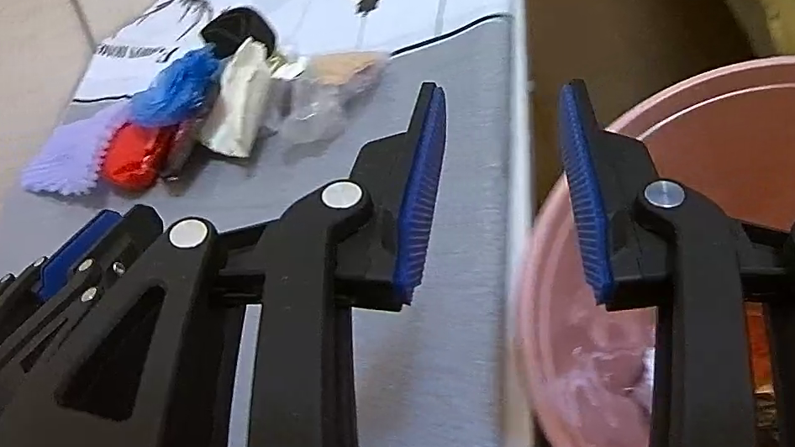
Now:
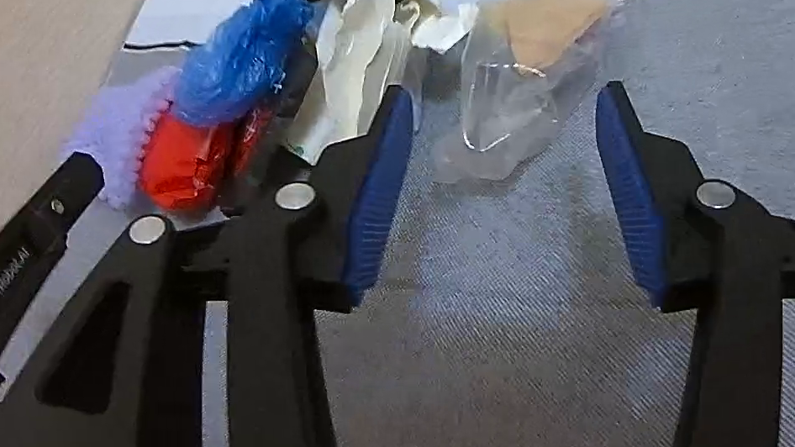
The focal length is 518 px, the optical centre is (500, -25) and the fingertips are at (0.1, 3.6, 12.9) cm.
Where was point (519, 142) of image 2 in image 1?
[326, 126]
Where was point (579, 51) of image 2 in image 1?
[362, 79]
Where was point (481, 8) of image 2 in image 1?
[311, 58]
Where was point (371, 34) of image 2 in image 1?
[250, 68]
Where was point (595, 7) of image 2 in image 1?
[373, 58]
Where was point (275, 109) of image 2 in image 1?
[197, 115]
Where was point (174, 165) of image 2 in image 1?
[130, 156]
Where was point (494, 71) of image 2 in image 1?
[311, 87]
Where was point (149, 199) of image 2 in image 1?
[109, 180]
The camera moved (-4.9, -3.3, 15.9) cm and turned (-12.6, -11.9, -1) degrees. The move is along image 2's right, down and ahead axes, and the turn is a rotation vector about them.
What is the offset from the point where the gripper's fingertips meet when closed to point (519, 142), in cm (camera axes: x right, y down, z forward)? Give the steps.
Match in image 1: (326, 126)
Lens distortion: too large to triangulate
Depth by eye ~ 16.7 cm
Right of the camera ~ 0.6 cm
Down from the camera ~ 5.6 cm
From the fingertips = (right, down, depth) - fingertips = (0.6, 5.6, 16.7) - (0.1, 3.6, 12.9) = (0.5, 2.0, 3.8) cm
Between the fingers? no
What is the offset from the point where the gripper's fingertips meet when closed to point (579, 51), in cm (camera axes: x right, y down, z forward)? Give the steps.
Match in image 1: (362, 79)
Lens distortion: too large to triangulate
Depth by eye ~ 17.9 cm
Right of the camera = (x - centre x) * depth / focal length = (579 - 500) * 17.9 / 518 = 2.7 cm
Down from the camera = (y - centre y) * depth / focal length = (51 - (-25)) * 17.9 / 518 = 2.6 cm
From the fingertips = (right, down, depth) - fingertips = (2.7, 2.6, 17.9) - (0.1, 3.6, 12.9) = (2.6, -1.0, 5.0) cm
Between the fingers? no
